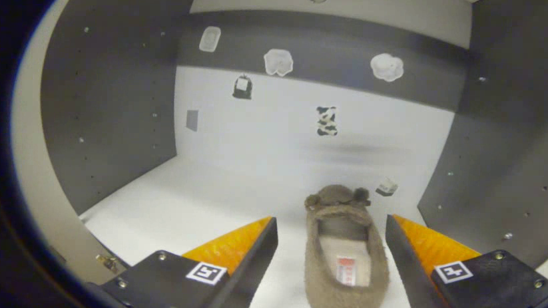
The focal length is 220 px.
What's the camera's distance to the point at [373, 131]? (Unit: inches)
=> roughly 11.6 inches
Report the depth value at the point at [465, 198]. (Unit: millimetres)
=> roughly 183 millimetres
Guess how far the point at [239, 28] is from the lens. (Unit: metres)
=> roughly 0.289 metres
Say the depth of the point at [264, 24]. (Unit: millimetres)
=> roughly 276 millimetres
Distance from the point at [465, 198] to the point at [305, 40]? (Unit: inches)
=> roughly 13.3 inches
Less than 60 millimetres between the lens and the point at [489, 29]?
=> no
